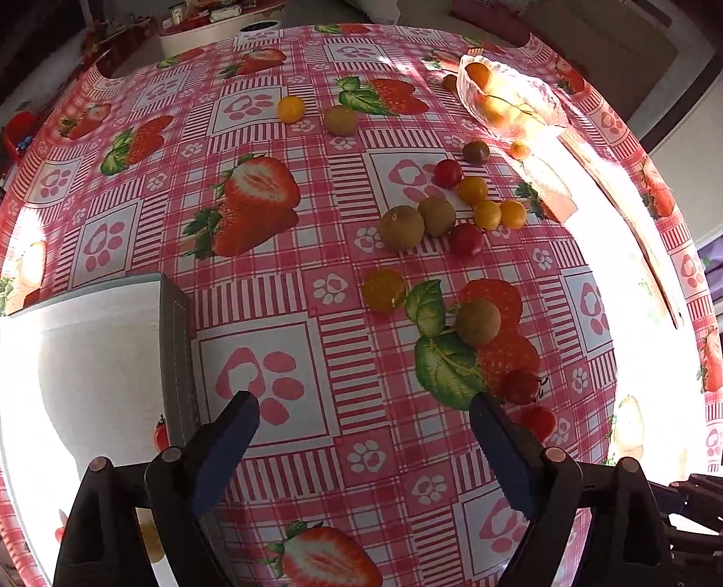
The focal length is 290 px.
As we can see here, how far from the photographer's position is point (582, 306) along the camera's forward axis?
178mm

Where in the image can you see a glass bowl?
(513, 102)

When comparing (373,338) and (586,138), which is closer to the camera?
(373,338)

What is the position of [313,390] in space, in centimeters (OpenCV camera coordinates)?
(-2.5, 4.9, 14.2)

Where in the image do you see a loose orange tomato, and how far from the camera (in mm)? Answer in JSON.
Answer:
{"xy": [384, 290], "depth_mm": 156}

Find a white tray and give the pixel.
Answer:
[78, 360]

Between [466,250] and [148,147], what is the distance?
0.942 ft

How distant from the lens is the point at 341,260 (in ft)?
0.56

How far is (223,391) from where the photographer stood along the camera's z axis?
135 millimetres

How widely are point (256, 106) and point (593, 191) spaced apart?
35.5 centimetres

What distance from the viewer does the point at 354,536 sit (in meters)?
0.12

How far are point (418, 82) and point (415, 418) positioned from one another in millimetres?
326

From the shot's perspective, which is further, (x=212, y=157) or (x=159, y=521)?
(x=212, y=157)

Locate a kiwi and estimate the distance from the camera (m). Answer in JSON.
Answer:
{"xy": [478, 321], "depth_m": 0.144}

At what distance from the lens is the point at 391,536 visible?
0.12 meters

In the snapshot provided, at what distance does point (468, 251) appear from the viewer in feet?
0.54

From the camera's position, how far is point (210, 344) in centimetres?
14.4

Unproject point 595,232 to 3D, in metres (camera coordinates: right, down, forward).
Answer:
(0.222, -0.063, 0.208)

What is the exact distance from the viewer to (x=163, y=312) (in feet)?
0.38

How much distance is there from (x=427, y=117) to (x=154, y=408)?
306 millimetres

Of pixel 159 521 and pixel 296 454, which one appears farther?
pixel 296 454

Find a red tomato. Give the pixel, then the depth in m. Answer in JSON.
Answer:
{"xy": [520, 387], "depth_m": 0.138}
